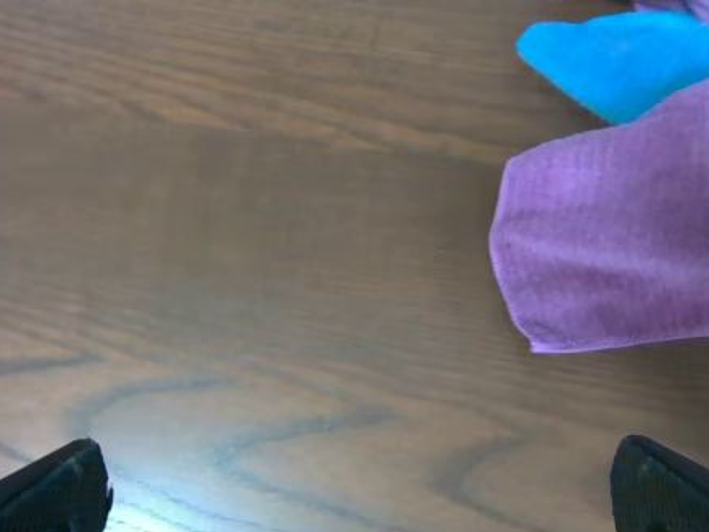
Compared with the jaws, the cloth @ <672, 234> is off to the right.
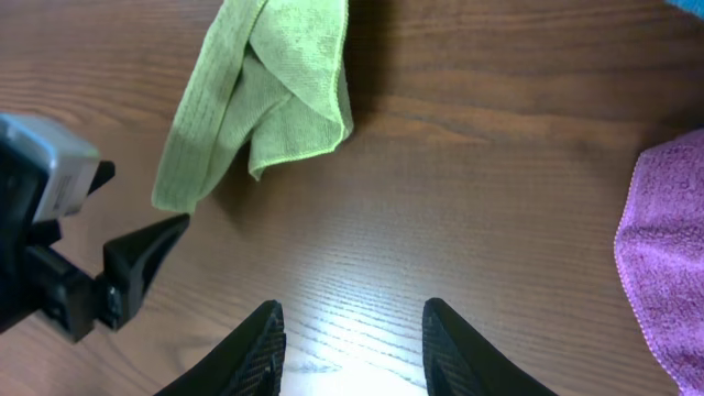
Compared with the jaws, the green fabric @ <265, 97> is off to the left.
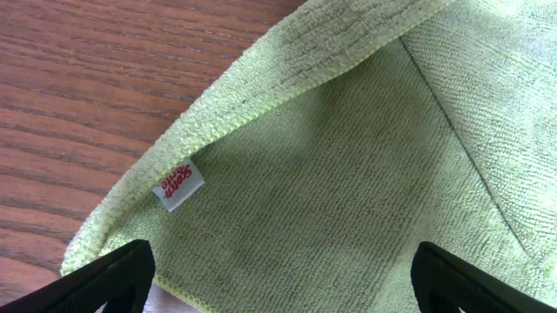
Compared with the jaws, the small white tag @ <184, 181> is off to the left.
